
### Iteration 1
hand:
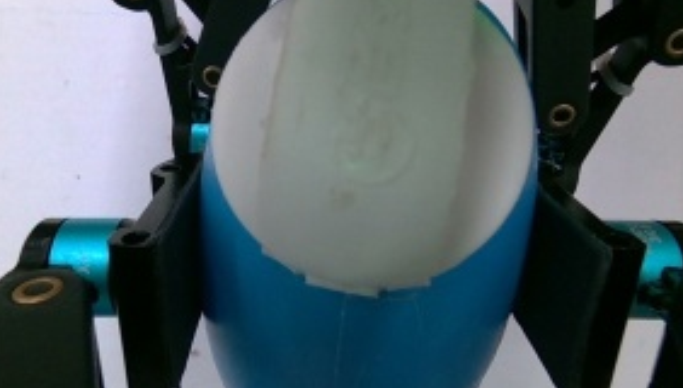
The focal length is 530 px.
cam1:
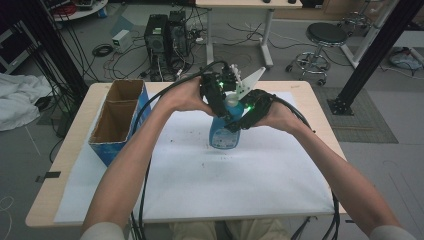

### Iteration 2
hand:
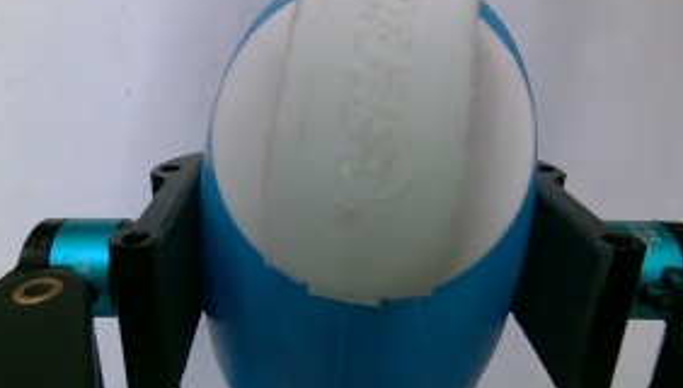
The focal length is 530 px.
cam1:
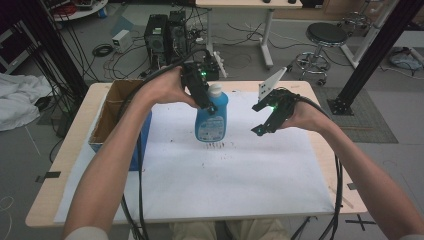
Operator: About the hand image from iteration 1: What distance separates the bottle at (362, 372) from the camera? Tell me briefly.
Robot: Looking through the camera, the bottle at (362, 372) is about 8.2 cm away.
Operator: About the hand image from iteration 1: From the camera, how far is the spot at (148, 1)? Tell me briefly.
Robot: The camera is separated from the spot at (148, 1) by 12.0 cm.
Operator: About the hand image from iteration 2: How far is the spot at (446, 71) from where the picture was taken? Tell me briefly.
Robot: The distance from the camera to the spot at (446, 71) is 6.7 cm.
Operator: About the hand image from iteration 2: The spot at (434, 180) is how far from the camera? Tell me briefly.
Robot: In camera coordinates, the spot at (434, 180) has a depth of 6.7 cm.
